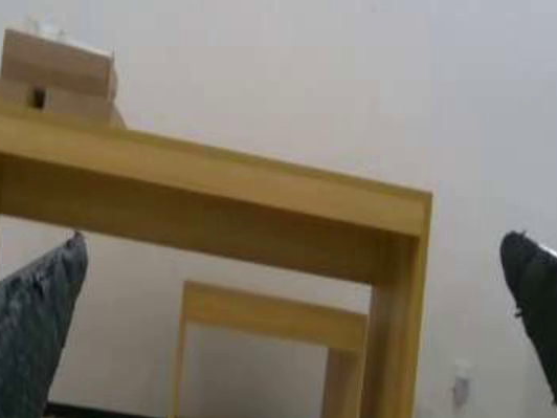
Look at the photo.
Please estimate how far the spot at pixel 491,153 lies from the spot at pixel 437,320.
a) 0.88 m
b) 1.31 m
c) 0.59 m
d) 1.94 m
c
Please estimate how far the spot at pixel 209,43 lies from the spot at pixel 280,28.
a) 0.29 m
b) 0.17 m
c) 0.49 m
a
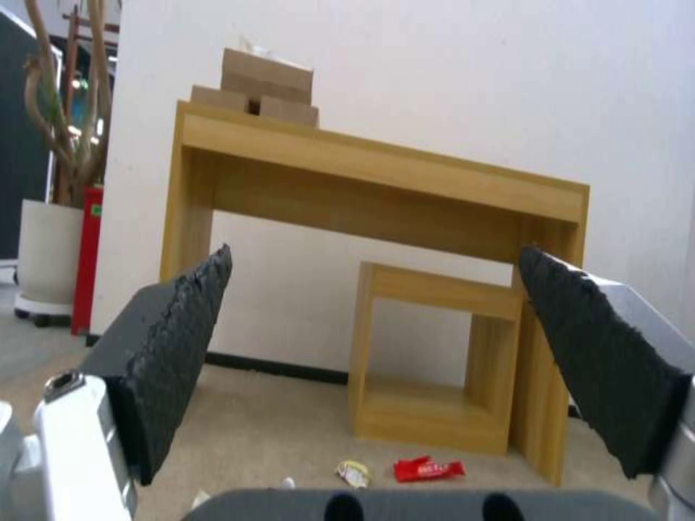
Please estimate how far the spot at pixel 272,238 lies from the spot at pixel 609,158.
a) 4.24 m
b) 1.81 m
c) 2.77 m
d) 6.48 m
b
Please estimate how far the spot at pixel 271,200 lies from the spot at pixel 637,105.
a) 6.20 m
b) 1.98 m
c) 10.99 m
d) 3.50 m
b
